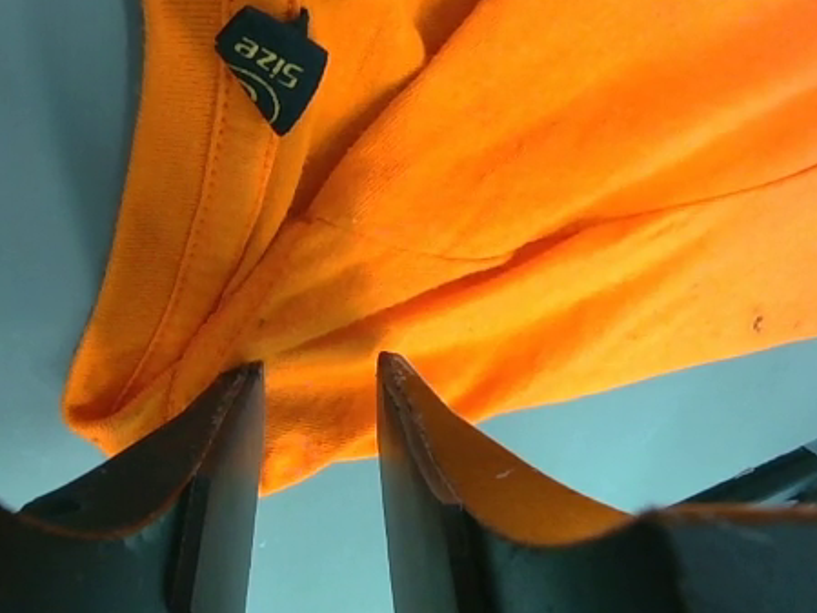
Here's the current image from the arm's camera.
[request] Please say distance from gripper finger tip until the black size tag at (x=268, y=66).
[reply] I estimate 6.9 centimetres.
